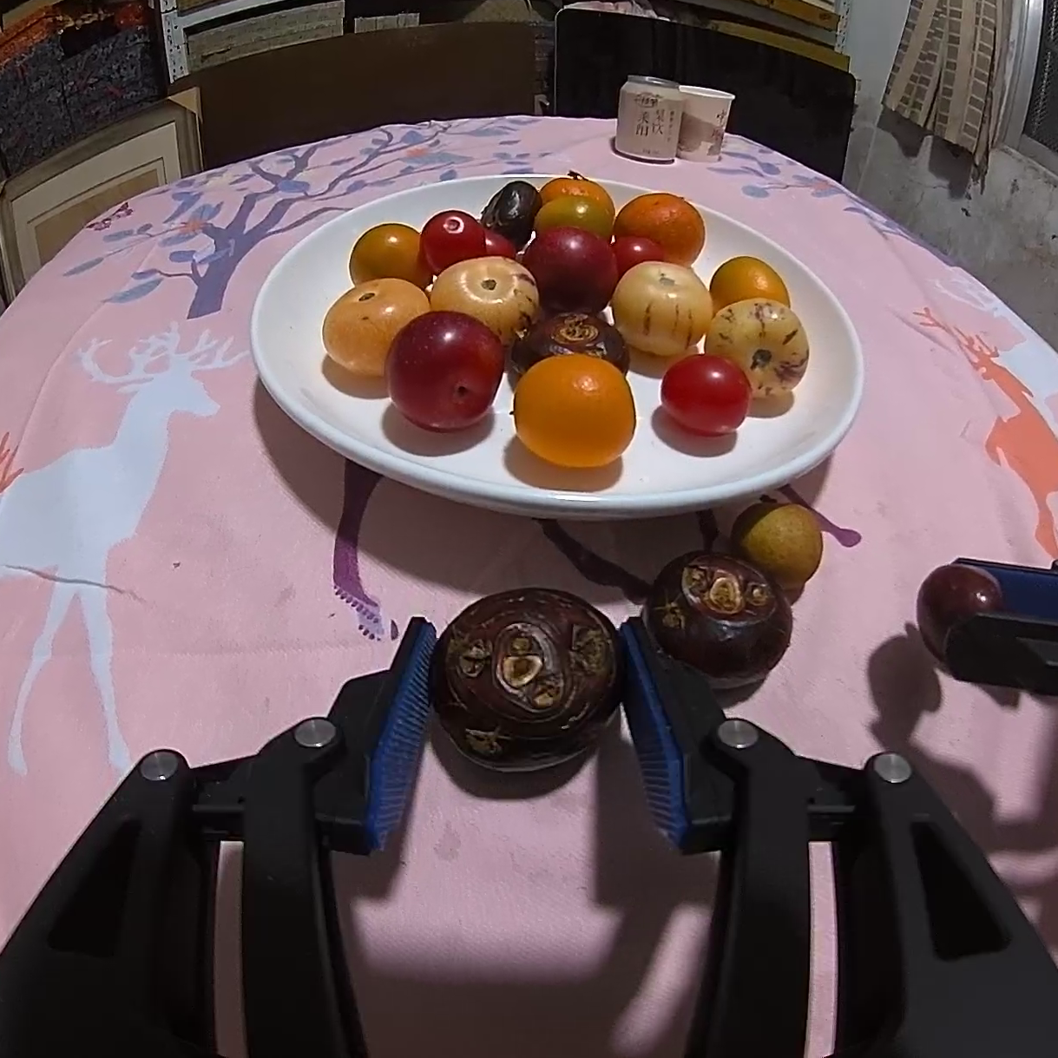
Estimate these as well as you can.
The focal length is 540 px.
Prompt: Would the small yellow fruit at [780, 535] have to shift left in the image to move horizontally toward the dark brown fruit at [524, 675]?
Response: yes

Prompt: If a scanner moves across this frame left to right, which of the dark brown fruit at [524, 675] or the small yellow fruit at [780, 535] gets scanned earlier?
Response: the dark brown fruit

